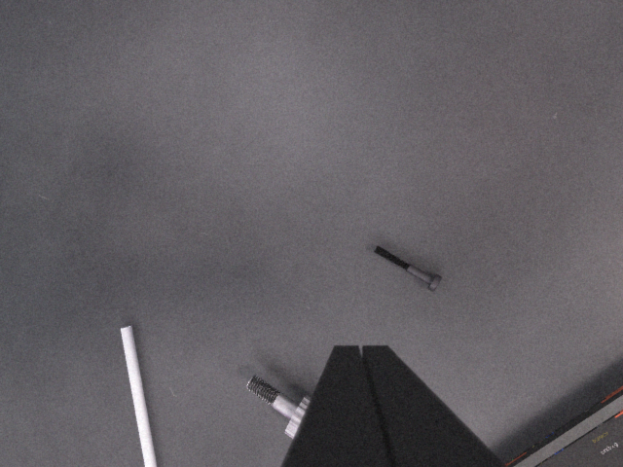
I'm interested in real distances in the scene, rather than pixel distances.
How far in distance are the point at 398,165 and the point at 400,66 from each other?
0.146 ft

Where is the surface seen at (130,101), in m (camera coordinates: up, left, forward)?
(0.077, 0.106, 0.212)

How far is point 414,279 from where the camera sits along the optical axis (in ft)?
0.53

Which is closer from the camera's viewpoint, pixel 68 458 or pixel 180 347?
pixel 180 347

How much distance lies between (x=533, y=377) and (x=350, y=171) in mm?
116

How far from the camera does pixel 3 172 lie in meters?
0.25

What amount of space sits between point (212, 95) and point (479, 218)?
14.7 cm

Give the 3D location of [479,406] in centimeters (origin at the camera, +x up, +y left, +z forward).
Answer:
(-7.3, -7.1, 15.4)

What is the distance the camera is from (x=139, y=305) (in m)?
0.21

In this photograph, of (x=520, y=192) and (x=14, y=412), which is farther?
(x=14, y=412)

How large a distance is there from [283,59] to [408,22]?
6.1cm

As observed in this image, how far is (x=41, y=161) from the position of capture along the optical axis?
0.24 meters

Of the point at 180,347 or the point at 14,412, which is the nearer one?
the point at 180,347

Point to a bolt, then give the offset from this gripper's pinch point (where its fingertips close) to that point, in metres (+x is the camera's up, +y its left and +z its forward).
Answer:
(410, 269), offset (0.015, -0.031, 0.068)

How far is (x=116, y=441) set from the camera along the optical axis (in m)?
0.22

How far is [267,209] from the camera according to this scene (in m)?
0.18

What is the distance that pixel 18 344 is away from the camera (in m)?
0.25

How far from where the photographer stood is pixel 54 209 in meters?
0.23
